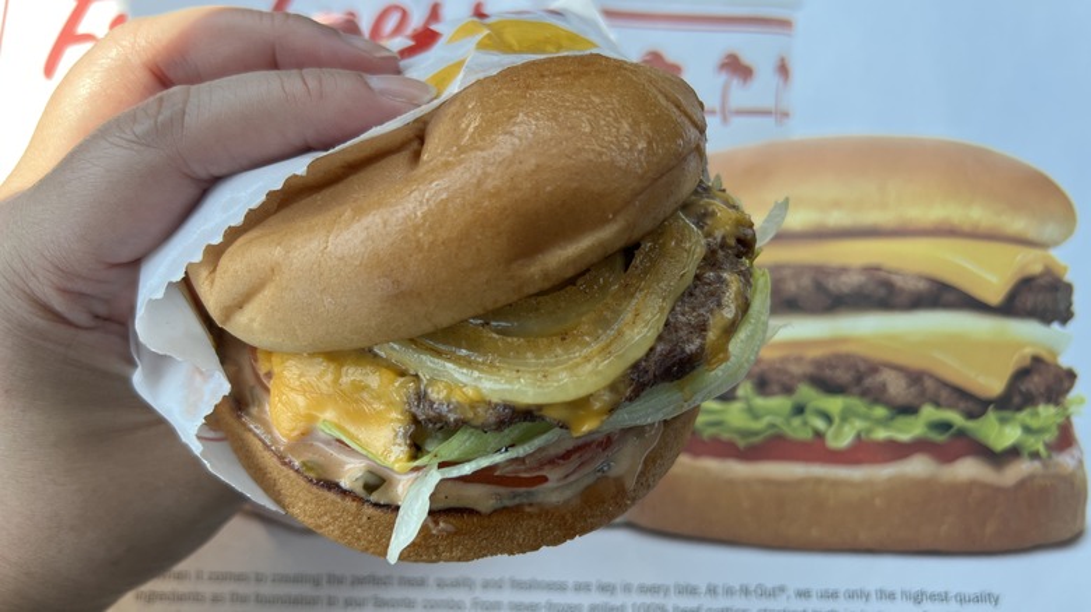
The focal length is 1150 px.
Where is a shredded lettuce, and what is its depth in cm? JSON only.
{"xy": [618, 419], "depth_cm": 22.1}
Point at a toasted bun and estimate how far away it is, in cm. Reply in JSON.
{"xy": [462, 206], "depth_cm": 19.5}
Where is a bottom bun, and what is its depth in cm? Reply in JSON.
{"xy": [448, 523], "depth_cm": 23.3}
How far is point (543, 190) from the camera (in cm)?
19.6
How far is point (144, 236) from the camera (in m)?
0.232
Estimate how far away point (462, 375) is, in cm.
20.7
